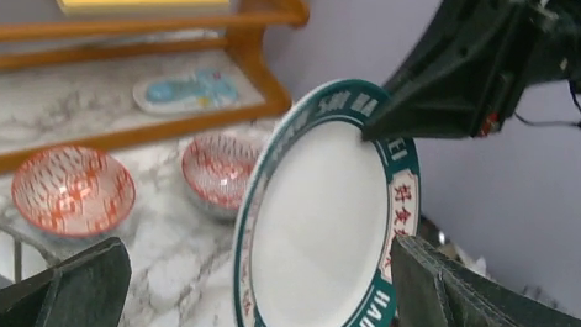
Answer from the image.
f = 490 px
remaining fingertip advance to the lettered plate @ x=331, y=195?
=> Around 0.123 metres forward.
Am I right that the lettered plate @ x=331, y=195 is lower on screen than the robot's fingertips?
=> No.
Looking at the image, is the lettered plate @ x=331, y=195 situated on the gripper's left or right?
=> My answer: right.
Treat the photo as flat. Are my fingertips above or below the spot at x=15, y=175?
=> In the photo, the fingertips are below the spot at x=15, y=175.
